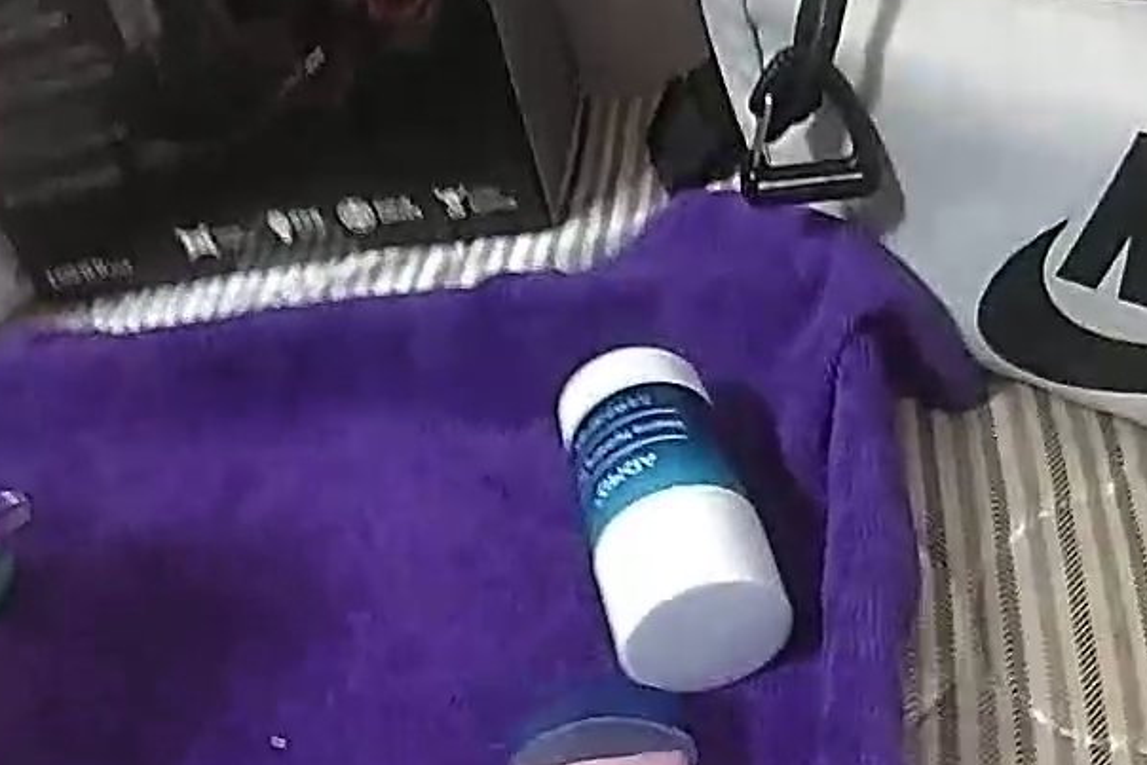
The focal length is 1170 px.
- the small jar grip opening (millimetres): 34
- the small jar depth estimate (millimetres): 226
